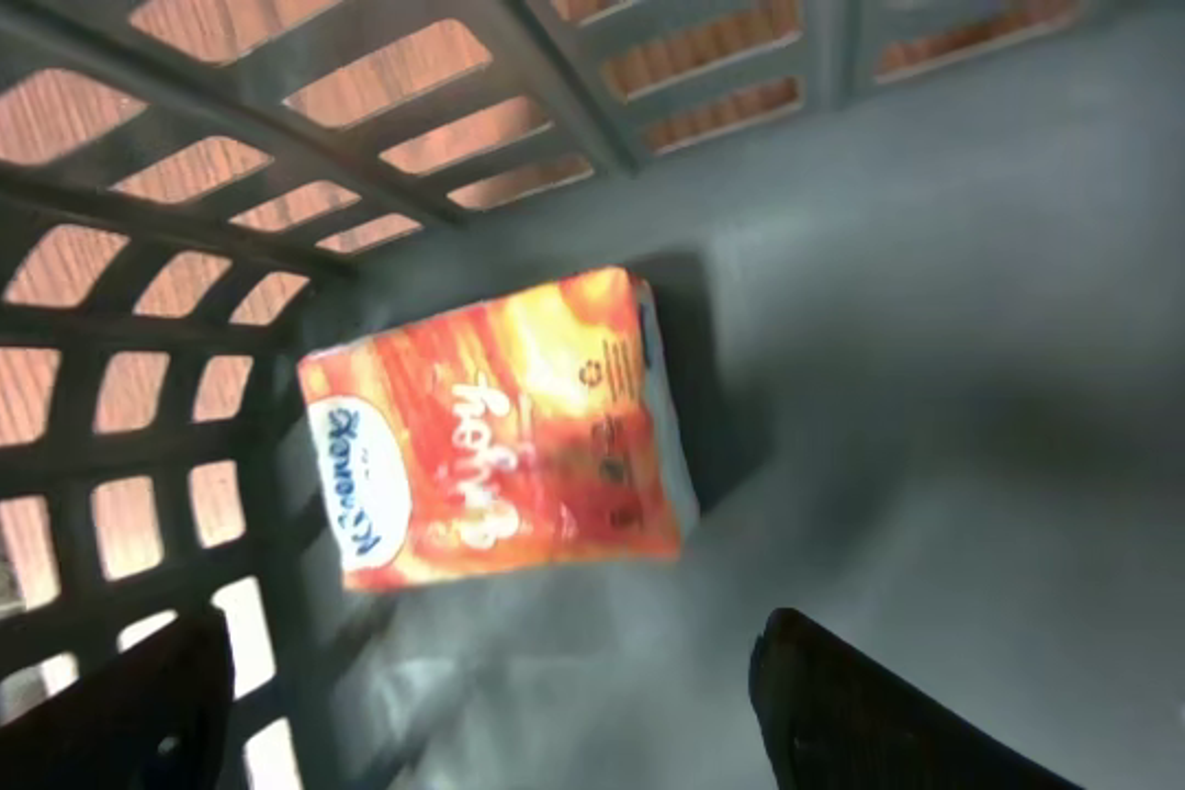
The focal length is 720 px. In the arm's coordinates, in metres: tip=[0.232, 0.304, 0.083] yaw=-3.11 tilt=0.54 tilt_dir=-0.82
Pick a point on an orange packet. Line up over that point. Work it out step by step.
Orange packet: at (501, 429)
Spot straight below the gripper: (557, 571)
Gap right in the picture ~ -0.010 m
Gap up in the picture ~ 0.025 m
Picture right, in the arm's axes = (cos(yaw), sin(yaw)) = (cos(-3.11), sin(-3.11)) = (-1.000, -0.032)
Picture up, in the arm's axes = (-sin(yaw), cos(yaw)) = (0.032, -1.000)
Move = gap right * picture right + gap up * picture up = -0.010 * (-1.000, -0.032) + 0.025 * (0.032, -1.000) = (0.011, -0.025) m
Target = tip + move = (0.232, 0.304) + (0.011, -0.025) = (0.243, 0.279) m
Distance to move = sqrt(0.011**2 + (-0.025)**2) = 0.027 m
Lined up before moving (within 0.02 m)? 0.027 >= 0.02, so no
